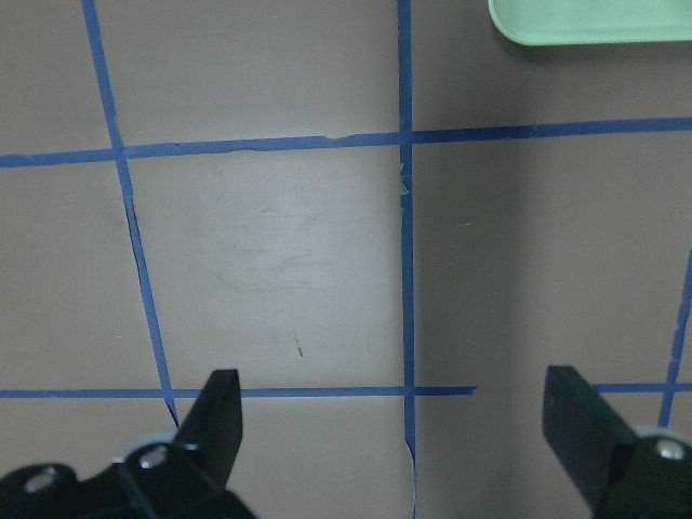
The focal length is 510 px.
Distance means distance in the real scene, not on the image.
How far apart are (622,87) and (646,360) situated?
0.794 ft

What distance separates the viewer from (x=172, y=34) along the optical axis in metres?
0.39

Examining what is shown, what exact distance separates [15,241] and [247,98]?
253 mm

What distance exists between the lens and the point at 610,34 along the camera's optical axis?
1.211 feet

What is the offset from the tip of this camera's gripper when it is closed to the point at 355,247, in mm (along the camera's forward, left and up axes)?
(277, 11, 48)

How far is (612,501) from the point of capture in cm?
7.8

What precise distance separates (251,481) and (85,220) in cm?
31.0

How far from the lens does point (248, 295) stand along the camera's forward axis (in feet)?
1.50

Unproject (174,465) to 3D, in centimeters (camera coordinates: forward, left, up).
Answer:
(9.6, 3.4, -4.0)

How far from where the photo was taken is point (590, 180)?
406mm

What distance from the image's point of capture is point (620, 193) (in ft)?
1.34

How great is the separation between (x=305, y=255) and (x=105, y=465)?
0.33 metres

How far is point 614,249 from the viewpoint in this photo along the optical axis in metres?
0.42

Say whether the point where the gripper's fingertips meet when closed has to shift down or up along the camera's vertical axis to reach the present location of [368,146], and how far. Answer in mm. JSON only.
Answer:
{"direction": "up", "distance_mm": 128}

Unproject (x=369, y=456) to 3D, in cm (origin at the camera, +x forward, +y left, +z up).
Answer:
(51.0, -1.5, -20.1)

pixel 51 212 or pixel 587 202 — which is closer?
pixel 587 202

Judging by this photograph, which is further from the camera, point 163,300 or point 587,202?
point 163,300

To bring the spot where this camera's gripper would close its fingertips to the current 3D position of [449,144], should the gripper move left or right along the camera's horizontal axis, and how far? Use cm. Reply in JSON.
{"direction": "right", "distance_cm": 6.4}

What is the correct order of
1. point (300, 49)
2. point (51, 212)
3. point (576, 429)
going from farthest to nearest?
point (51, 212) → point (300, 49) → point (576, 429)

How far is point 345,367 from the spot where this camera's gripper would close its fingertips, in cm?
32.4

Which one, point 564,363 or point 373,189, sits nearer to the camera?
point 373,189

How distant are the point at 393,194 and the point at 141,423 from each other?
347mm

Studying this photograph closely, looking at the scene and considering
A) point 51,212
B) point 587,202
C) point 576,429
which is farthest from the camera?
point 51,212

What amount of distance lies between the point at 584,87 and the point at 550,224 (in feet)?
0.36

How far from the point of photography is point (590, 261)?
42.8 cm

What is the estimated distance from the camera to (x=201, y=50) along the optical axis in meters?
0.39

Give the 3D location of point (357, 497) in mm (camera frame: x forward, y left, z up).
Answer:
(529, -3, -251)
